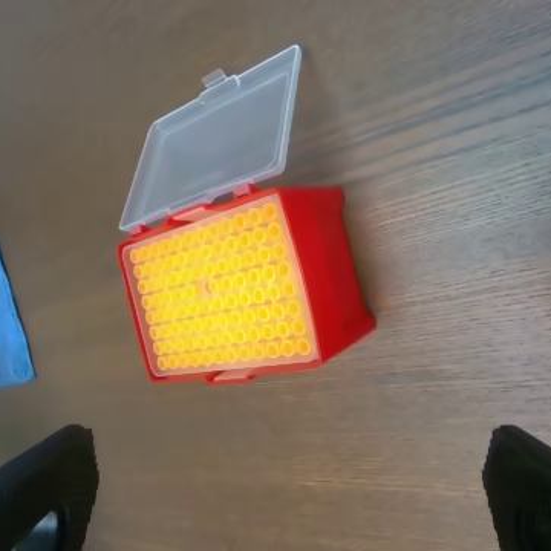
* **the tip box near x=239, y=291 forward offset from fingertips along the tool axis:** 5.6 inches
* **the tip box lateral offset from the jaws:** Left: 1.1 inches
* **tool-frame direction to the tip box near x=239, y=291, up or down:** Down
